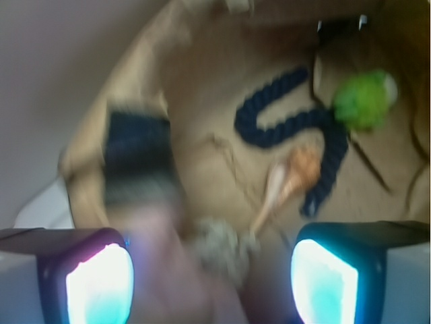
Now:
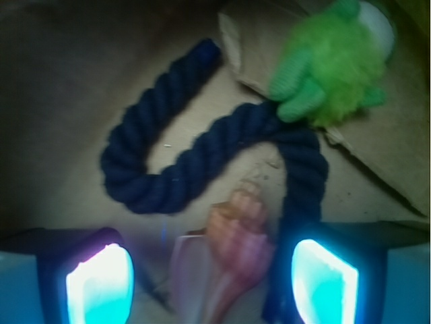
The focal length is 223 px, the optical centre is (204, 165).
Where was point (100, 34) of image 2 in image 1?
[254, 44]
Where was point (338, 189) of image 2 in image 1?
[349, 163]
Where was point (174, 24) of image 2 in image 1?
[286, 50]
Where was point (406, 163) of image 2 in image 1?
[386, 161]
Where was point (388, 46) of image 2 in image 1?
[392, 99]
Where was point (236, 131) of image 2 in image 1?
[308, 118]
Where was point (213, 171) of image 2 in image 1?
[290, 135]
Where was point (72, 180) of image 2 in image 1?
[211, 118]
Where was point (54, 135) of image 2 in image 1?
[212, 90]
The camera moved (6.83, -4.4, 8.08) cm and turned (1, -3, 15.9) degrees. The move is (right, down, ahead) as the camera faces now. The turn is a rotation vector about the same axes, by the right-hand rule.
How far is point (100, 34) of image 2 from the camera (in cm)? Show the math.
In image 1: (254, 44)
Lens distortion: too large to triangulate
Depth ≈ 9.4 cm
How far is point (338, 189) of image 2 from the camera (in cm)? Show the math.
In image 1: (349, 163)
Lens distortion: small
With the camera's turn undone = (349, 163) rotated by (-1, 3, -15.9) degrees = (360, 124)
Parallax in y = 124 - 189 = -65 px
Pixels from centre = 124 - 165 = -41 px
Depth = (focal length · move down - pixels from centre · move ahead) / parallax = (223 · (-4.4) - (-41) · 8.08) / (-65) = (-981.2 - (-331.28)) / (-65) = -649.92 / (-65) = 10.0 cm
